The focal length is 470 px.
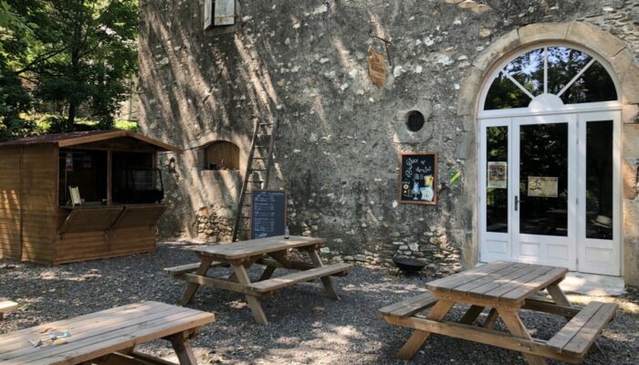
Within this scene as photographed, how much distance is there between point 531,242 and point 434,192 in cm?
141

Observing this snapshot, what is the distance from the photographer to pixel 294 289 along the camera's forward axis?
5.78 meters

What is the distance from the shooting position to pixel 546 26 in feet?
19.4

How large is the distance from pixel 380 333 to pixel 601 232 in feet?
11.0

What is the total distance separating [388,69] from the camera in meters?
7.08

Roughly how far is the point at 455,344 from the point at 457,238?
2773 mm

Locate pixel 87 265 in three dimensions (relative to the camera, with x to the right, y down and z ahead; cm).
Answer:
(-338, 122, 687)

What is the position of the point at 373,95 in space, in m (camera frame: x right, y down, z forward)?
(0.83, -1.33, 7.19)

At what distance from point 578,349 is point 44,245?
6941 mm

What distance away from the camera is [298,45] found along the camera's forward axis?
7945mm

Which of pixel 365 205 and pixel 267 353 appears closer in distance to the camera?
pixel 267 353

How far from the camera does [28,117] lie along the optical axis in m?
12.4

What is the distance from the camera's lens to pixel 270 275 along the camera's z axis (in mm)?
5711

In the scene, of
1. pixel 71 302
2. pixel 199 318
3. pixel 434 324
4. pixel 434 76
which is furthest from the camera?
pixel 434 76

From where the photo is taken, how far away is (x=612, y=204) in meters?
5.69

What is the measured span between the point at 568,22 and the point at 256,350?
5.29 meters

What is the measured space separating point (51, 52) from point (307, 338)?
11.4 m

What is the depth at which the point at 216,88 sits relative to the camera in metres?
9.05

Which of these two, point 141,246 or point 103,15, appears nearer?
point 141,246

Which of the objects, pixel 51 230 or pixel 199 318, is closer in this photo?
pixel 199 318

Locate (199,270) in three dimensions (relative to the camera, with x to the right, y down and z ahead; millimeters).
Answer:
(-1221, 896, 4797)

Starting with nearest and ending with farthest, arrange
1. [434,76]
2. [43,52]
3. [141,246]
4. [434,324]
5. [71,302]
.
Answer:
[434,324]
[71,302]
[434,76]
[141,246]
[43,52]

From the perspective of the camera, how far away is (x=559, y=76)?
19.8 feet
